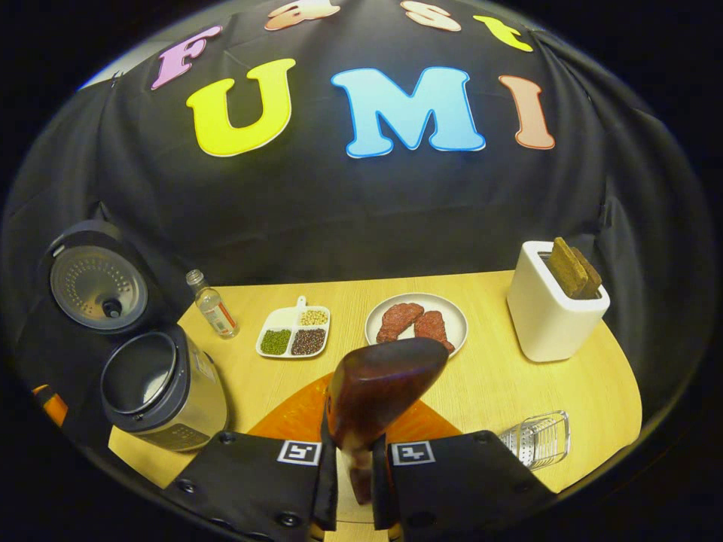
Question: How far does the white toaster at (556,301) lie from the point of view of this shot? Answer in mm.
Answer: About 279 millimeters from the camera.

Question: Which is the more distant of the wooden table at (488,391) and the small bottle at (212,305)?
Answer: It's the small bottle.

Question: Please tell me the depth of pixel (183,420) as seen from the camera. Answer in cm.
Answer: About 20.1 centimeters from the camera.

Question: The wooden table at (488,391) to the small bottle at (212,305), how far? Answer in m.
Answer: I get 0.606 meters.

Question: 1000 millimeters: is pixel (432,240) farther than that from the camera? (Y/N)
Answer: N.

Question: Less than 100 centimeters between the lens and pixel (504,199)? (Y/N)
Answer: Y.

